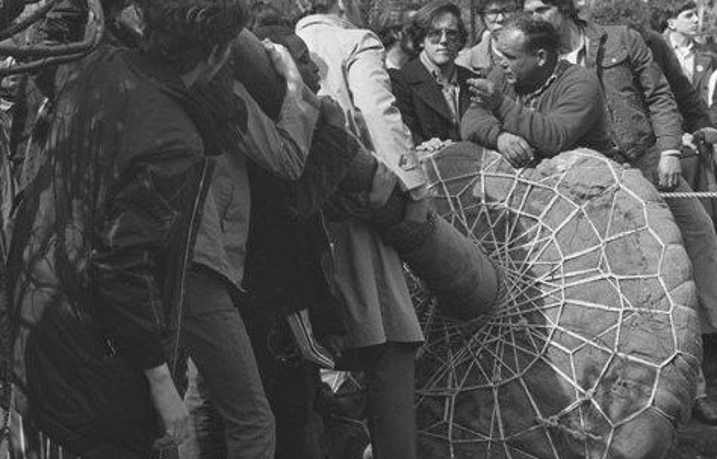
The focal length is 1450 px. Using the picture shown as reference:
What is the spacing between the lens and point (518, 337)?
5856 mm

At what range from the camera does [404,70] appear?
22.7ft

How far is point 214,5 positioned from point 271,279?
1.44 meters

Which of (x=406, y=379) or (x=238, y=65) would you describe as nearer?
(x=238, y=65)

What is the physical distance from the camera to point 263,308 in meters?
4.94

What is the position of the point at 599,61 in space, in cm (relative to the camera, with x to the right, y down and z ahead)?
(118, -82, 711)

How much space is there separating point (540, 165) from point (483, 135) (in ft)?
0.91

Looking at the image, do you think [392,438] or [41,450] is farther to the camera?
[392,438]

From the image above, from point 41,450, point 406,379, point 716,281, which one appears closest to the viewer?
point 41,450

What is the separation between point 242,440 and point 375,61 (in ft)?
5.30

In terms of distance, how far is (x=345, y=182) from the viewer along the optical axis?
507cm

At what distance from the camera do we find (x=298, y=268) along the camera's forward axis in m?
4.95

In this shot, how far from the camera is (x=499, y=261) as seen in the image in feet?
19.7

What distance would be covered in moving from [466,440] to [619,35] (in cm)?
242

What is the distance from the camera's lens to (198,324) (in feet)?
14.6

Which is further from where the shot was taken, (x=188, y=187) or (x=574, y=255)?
(x=574, y=255)

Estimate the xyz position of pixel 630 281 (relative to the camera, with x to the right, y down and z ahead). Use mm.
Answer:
(1088, 206, 5852)

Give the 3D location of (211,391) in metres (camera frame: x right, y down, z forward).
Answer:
(-0.47, 0.51, 4.58)

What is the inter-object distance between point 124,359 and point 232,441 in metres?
1.11

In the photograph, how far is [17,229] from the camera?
3698 mm

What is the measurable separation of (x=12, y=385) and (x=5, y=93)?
6.40 feet

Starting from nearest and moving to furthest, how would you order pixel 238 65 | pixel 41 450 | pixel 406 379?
pixel 41 450, pixel 238 65, pixel 406 379

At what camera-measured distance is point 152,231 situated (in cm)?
349
